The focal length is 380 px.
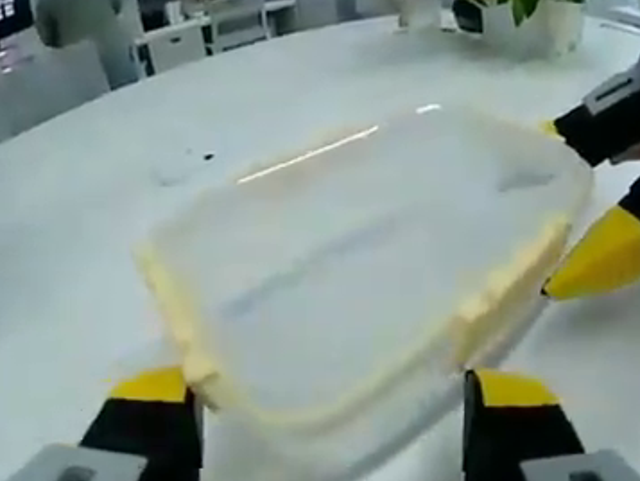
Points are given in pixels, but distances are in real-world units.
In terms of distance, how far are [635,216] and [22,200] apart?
557 millimetres

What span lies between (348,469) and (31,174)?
0.55 meters

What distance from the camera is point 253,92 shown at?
0.52m

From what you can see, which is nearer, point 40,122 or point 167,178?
point 167,178

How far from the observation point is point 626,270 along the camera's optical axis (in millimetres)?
107

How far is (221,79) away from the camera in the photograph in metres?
0.62

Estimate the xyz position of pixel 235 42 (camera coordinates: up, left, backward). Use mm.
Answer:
(1569, 698, -2691)

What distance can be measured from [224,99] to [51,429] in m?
0.48

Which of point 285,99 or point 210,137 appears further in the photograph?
point 285,99

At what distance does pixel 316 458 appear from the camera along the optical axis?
0.13 metres

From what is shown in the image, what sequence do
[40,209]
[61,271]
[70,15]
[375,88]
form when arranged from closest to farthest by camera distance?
[61,271] < [40,209] < [375,88] < [70,15]

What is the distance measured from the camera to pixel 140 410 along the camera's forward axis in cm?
8.2

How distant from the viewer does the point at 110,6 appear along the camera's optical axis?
170.4cm

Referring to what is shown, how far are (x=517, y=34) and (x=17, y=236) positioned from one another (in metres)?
0.78

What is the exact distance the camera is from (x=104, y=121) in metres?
0.56

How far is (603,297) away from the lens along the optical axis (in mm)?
163

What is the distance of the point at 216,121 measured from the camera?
1.459ft

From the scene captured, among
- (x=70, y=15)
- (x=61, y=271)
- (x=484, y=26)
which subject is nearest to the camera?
(x=61, y=271)

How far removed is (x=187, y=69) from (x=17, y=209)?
0.58m

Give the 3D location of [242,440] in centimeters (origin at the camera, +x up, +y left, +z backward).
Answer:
(-8.5, 3.3, -14.1)

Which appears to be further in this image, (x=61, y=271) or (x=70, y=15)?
(x=70, y=15)

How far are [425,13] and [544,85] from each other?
480 mm

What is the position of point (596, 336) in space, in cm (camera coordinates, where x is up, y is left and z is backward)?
(-5.2, -13.5, -14.7)
